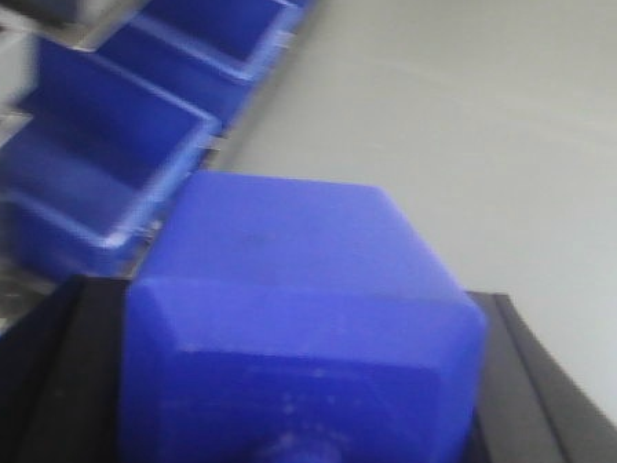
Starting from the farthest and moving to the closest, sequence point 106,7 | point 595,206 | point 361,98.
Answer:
point 361,98 → point 595,206 → point 106,7

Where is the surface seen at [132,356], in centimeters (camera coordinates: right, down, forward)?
(-2.2, 1.6, 8.5)

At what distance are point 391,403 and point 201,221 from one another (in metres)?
0.04

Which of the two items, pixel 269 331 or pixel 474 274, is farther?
pixel 474 274

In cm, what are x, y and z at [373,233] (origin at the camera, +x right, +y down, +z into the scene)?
(1.1, 0.0, 11.2)

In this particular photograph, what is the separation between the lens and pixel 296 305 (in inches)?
3.41

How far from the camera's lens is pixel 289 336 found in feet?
0.27

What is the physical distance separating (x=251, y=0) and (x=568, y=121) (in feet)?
3.64

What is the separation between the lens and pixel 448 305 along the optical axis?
3.55 inches

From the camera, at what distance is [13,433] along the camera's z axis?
8.0 cm

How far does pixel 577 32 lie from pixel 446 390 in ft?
8.96

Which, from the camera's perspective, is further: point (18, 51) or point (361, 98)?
point (361, 98)

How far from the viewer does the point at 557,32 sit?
8.229 ft

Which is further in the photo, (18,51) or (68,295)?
(18,51)

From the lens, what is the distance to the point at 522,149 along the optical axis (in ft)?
6.33

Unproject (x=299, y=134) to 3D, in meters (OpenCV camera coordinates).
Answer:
(-0.025, -0.260, 1.804)

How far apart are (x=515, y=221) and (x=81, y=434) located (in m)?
1.71

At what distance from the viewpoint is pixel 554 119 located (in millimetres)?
2071

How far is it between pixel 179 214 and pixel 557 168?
1922 mm

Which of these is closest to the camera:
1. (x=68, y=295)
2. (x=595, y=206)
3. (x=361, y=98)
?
(x=68, y=295)

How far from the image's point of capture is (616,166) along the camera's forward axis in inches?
76.73

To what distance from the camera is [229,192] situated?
12.3 centimetres

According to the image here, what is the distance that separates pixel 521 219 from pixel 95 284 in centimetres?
169.3
